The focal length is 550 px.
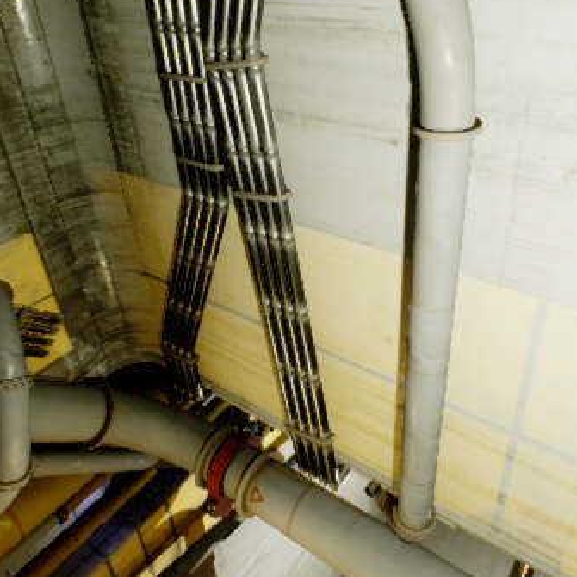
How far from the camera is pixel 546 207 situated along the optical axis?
2.62 meters

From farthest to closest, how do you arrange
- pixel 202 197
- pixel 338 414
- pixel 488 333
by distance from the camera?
1. pixel 338 414
2. pixel 202 197
3. pixel 488 333

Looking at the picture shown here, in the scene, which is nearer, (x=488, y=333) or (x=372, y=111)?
(x=372, y=111)

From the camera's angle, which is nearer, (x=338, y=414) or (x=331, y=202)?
(x=331, y=202)

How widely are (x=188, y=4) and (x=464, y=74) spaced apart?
1778mm

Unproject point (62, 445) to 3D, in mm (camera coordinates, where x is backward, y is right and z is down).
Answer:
(-5659, -2239, 1536)

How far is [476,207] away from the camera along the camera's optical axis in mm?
2847

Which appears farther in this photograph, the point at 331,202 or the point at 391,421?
the point at 391,421

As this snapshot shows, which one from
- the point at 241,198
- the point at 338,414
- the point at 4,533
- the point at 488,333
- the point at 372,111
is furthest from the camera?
the point at 4,533

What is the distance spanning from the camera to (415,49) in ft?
7.75

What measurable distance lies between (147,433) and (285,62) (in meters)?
3.74

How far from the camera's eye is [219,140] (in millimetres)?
3685

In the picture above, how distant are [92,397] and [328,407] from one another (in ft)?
6.94

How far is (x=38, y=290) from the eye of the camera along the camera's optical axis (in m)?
4.96

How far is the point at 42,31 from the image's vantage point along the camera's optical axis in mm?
4123

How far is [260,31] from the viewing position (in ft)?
10.2

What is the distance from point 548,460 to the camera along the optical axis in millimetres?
3426

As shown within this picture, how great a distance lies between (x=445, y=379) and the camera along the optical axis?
3.39m

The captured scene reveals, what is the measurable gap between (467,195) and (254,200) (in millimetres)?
1423

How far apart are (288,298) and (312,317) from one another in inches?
10.9

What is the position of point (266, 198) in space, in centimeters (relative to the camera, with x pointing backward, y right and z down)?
(-355, -14, -59)

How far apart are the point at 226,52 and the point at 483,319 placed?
2.17 meters

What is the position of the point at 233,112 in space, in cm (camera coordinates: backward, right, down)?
(-335, -34, -110)
